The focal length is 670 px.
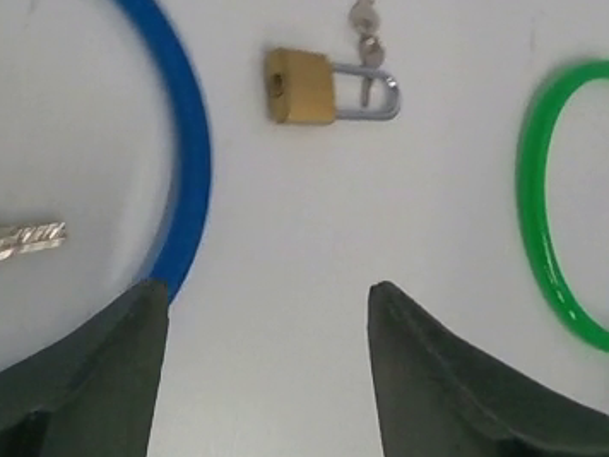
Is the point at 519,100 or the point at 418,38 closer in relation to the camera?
the point at 418,38

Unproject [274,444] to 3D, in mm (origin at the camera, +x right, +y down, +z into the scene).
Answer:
(-12, 84, 260)

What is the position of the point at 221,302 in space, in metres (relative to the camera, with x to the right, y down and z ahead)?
(-0.031, 0.028, 0.251)

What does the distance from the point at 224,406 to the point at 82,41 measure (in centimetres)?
14.1

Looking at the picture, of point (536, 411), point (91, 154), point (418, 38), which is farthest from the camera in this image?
point (418, 38)

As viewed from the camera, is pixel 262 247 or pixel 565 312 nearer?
pixel 262 247

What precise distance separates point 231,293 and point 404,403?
15.4 cm

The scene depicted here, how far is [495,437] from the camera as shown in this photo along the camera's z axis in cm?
6.7

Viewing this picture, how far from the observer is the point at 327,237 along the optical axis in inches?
11.18

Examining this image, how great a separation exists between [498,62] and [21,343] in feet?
0.932

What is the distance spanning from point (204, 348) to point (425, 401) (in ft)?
0.536

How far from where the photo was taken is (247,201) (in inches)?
10.28

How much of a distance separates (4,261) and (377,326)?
0.131 metres

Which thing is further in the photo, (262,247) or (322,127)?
(322,127)

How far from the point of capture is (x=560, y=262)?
1.266ft

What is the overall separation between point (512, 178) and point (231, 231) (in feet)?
0.595

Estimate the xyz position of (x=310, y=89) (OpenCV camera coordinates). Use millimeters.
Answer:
(2, -56, 268)

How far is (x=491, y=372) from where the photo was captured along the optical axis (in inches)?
3.73

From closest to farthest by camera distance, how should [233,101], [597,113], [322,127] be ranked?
[233,101]
[322,127]
[597,113]

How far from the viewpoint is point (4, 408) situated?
0.258 feet

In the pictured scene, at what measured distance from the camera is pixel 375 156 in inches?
12.01

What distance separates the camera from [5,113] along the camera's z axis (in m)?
0.209

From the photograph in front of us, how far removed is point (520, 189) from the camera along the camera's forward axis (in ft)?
1.199
